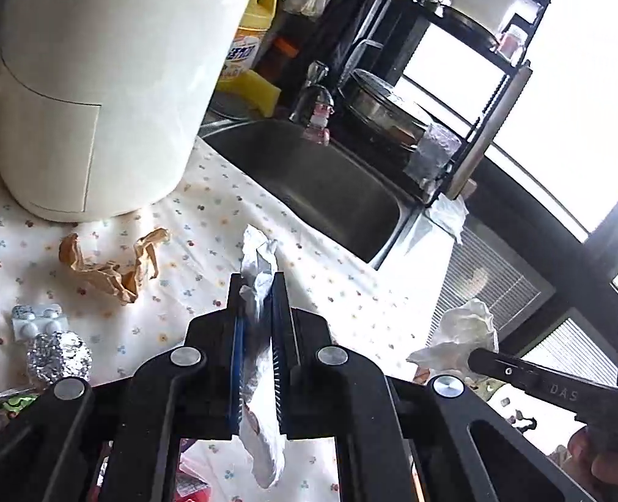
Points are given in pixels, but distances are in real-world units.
Question: What's the length of the vector from pixel x=317, y=88 to pixel x=333, y=272? Roughly is fine.
Answer: 15 inches.

Question: What depth does the camera see pixel x=317, y=88 at? Roughly is fine.
Answer: 25 inches.

Question: Say how far pixel x=451, y=67 is from pixel x=117, y=216. Roughly is fine.
Answer: 34 inches.

Question: checking depth order, pixel x=21, y=40 or pixel x=387, y=215 nearer the camera?
Answer: Pixel x=21, y=40.

Question: Can you tell how far pixel x=117, y=216 is from the camera? Roughly is fine.
Answer: 13 inches.

